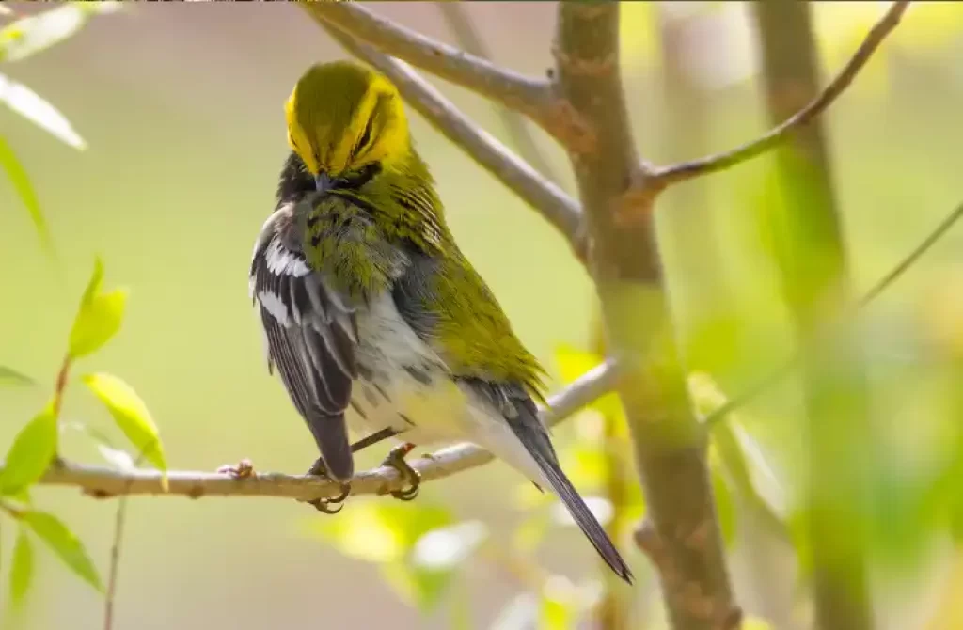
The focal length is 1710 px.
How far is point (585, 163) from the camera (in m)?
0.344
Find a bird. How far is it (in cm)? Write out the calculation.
Pixel: (391, 300)
Opposite edges: (291, 91), (626, 581)
Span in pixels = sqrt((626 - 291)^2 + (581 - 91)^2) = 594 px
True span ≈ 12.5 cm
Depth = focal length * true span / span in pixels = 1710 * 12.5 / 594 = 36.0 cm
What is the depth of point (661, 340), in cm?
34.9
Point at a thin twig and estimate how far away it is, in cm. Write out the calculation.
Pixel: (318, 485)
Opposite edges: (43, 480), (611, 385)
Span in pixels = sqrt((611 - 43)^2 + (480 - 385)^2) = 576 px
True span ≈ 10.2 cm
Depth = focal length * true span / span in pixels = 1710 * 10.2 / 576 = 30.3 cm
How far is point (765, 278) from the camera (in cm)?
23.7
